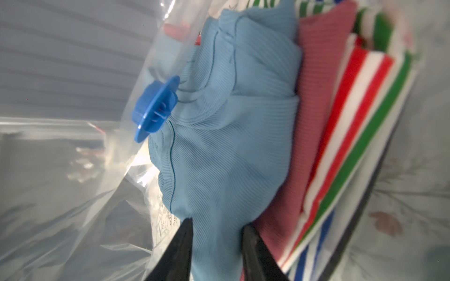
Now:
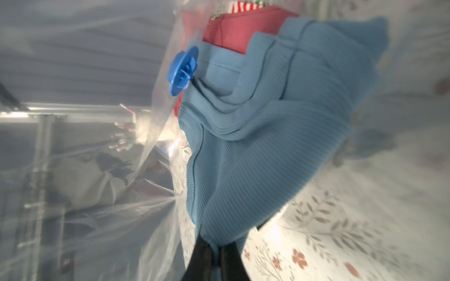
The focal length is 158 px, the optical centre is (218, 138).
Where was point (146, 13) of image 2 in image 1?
[122, 22]
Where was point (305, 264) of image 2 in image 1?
out of view
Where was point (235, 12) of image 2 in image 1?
hidden
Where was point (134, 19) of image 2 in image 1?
[107, 27]
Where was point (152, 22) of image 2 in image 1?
[130, 32]
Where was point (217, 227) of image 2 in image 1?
moved
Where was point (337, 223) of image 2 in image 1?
out of view
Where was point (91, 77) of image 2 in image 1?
[54, 89]
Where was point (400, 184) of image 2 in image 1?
out of view
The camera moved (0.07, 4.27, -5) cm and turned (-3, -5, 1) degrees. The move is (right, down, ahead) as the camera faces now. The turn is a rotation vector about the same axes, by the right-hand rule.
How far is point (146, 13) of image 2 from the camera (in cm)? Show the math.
Match in image 1: (122, 22)
Lens distortion: small, but non-square pixels can throw off triangulation
Estimated depth ≈ 35.5 cm
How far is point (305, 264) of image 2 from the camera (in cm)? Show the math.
Match in image 1: out of view, so can't triangulate
Estimated depth ≈ 15.4 cm
